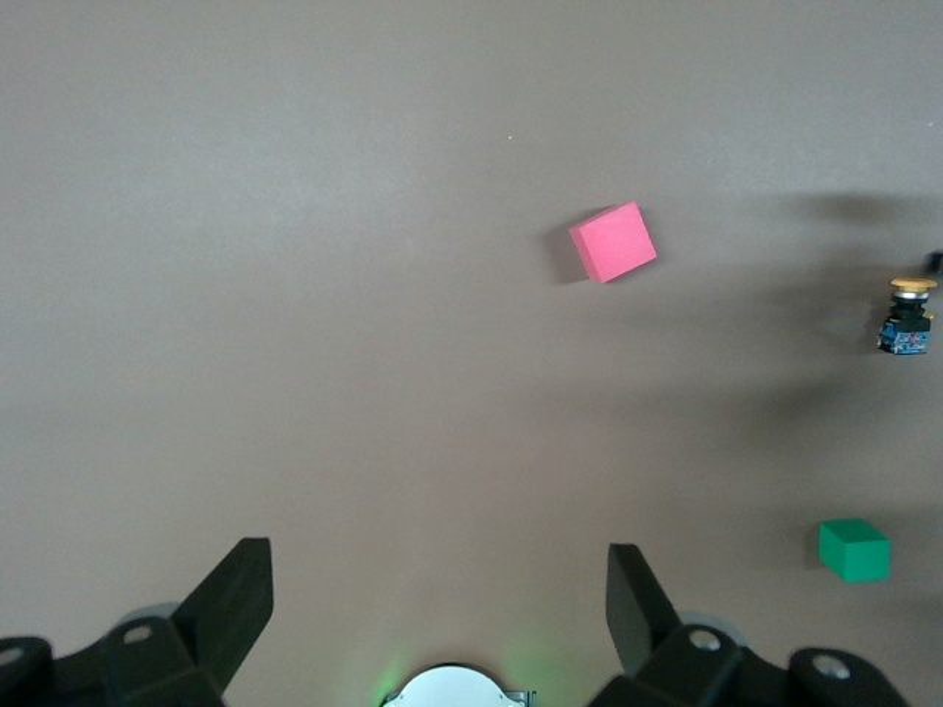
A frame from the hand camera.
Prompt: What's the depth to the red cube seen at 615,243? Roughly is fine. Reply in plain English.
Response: The z-distance from the camera to the red cube seen at 615,243 is 22 in.

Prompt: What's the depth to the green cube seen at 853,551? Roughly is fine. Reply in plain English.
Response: The z-distance from the camera to the green cube seen at 853,551 is 25 in.

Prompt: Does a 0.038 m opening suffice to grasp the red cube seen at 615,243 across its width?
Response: no

